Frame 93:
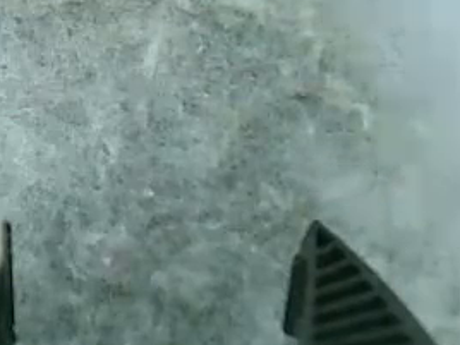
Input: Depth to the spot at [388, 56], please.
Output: about 19.8cm
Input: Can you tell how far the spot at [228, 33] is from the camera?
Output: about 19.2cm
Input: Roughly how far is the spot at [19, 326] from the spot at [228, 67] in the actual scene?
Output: about 7.8cm
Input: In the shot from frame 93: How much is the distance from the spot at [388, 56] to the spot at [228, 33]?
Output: about 3.9cm
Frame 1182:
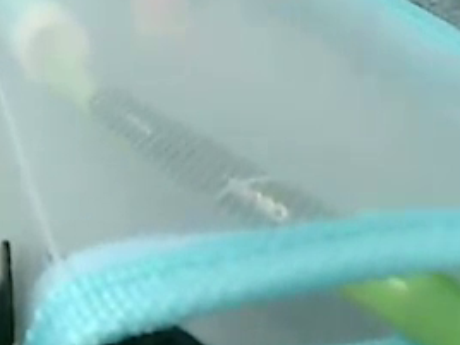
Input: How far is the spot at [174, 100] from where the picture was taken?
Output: about 22.6cm
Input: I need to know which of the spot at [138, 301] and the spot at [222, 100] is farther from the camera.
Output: the spot at [222, 100]
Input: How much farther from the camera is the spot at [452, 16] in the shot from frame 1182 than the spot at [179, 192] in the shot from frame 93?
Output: 11.8cm
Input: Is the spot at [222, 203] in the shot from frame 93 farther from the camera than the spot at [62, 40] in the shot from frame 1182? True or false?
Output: false
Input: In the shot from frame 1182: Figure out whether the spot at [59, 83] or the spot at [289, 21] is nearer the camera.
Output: the spot at [59, 83]
